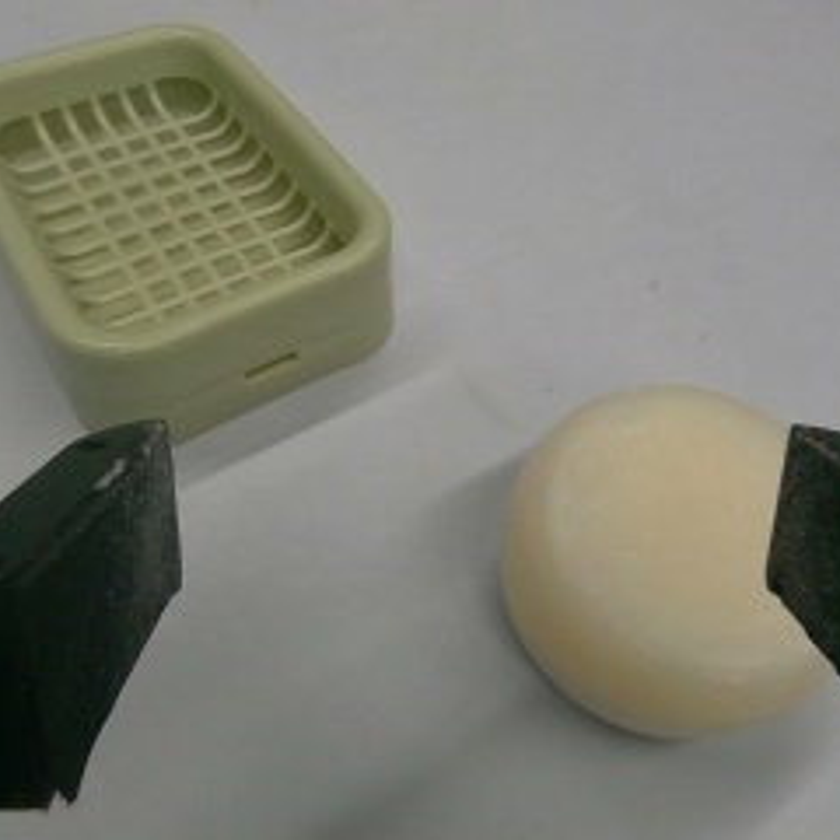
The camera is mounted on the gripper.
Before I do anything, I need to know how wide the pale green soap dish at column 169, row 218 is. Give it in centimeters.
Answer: The pale green soap dish at column 169, row 218 is roughly 8.4 cm across.
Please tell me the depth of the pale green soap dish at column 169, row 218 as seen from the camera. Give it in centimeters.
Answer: The distance from the camera to the pale green soap dish at column 169, row 218 is 20.1 cm.
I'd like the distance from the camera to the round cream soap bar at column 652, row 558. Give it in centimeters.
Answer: The depth of the round cream soap bar at column 652, row 558 is 13.5 cm.
